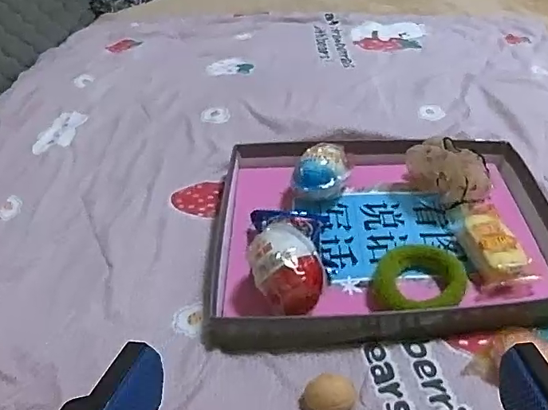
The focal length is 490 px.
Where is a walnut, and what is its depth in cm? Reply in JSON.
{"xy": [332, 395], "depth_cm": 30.9}
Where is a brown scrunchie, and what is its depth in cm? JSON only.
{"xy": [447, 164], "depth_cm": 44.8}
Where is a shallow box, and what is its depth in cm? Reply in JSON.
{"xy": [392, 331], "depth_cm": 36.1}
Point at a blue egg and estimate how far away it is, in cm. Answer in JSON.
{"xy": [320, 172], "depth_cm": 45.7}
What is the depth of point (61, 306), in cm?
36.2
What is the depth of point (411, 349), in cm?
36.2
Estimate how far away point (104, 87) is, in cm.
65.3
